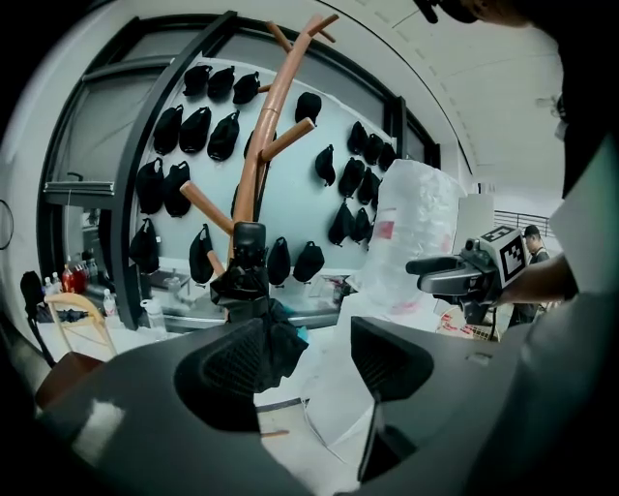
### please estimate depth for the spot at (238, 349)
Options: 0.10 meters | 0.06 meters | 0.16 meters
0.06 meters

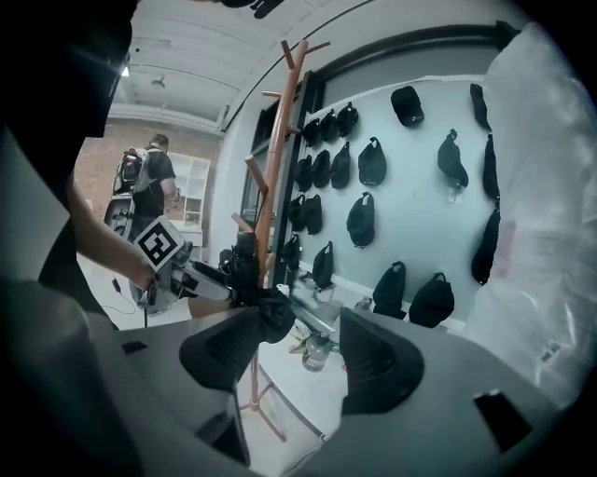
### please estimate depth for the spot at (260, 238)
Options: 0.63 meters | 0.32 meters
0.32 meters

